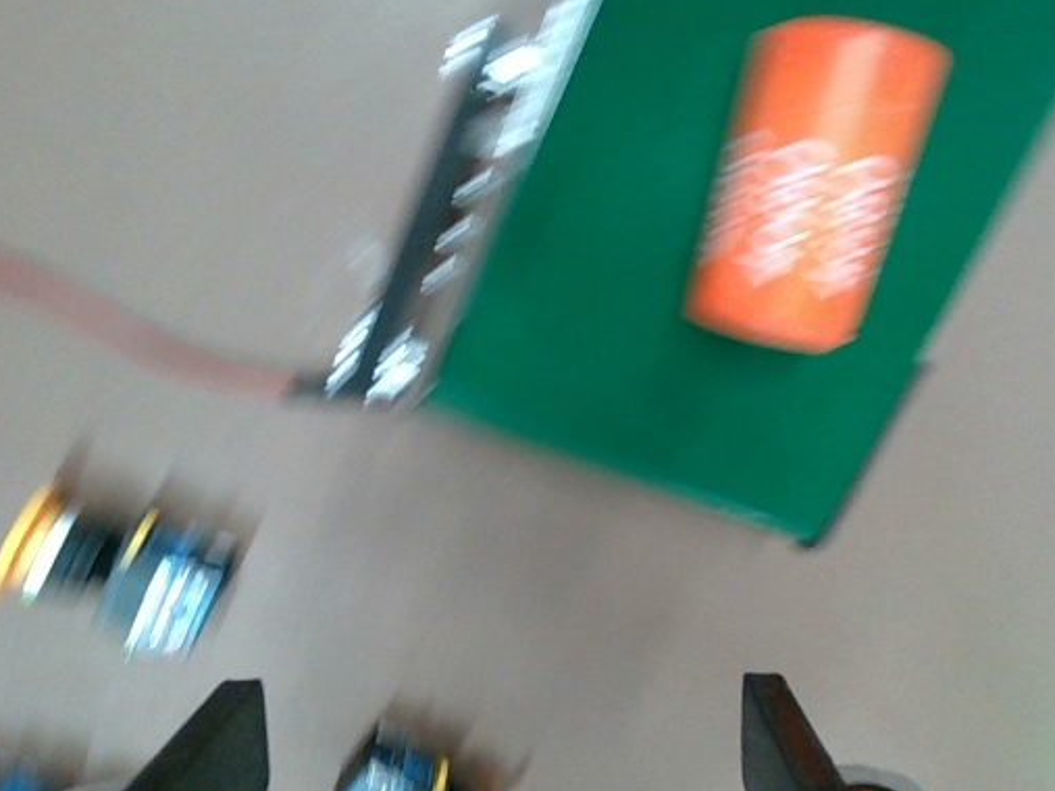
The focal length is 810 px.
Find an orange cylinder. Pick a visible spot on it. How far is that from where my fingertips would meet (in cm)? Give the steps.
Where the fingertips would meet: at (509, 695), depth ≈ 16.4 cm
Orange cylinder: at (833, 119), depth ≈ 22.8 cm
Forward = object depth - fingertip depth = 22.8 - 16.4 = 6.4 cm
Right of the fingertips ≈ 8.8 cm
Down from the fingertips ≈ -13.9 cm
Total distance = √(forward² + right² + down²) = √(6.4² + 8.8² + (-13.9)²) = 17.7 cm
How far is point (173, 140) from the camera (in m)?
0.29
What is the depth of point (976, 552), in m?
0.39
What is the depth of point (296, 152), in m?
0.30
